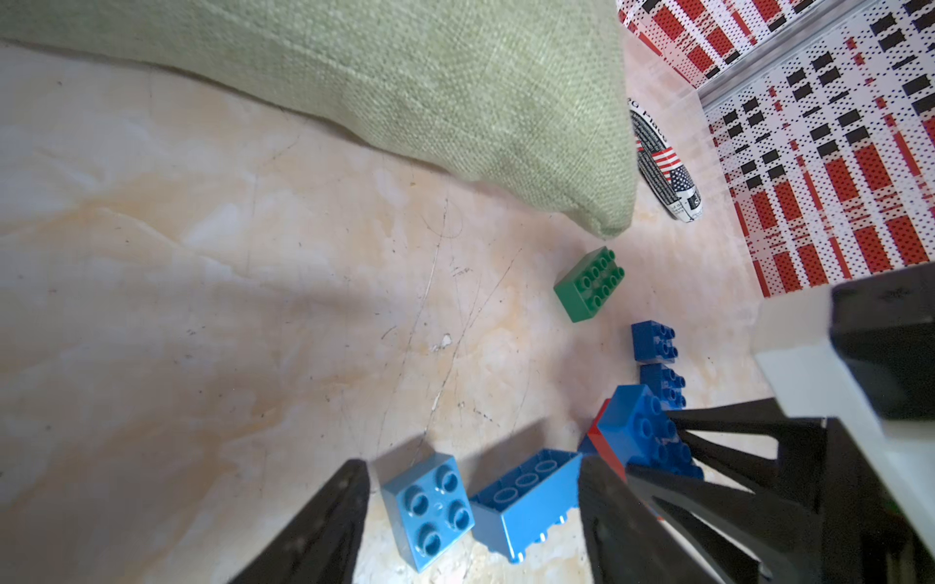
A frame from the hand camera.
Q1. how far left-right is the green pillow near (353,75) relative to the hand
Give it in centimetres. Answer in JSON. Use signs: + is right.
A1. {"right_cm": -3.9}

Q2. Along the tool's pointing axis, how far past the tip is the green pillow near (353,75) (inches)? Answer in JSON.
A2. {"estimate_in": 2.5}

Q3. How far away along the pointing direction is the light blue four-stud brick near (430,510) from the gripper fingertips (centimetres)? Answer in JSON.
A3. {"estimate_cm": 2.3}

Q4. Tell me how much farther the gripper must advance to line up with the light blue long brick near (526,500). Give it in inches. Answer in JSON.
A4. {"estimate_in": 1.4}

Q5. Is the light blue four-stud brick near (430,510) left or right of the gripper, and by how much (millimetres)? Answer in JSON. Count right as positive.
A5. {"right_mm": -18}

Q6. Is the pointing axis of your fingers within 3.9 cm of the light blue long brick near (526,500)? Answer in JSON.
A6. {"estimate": false}

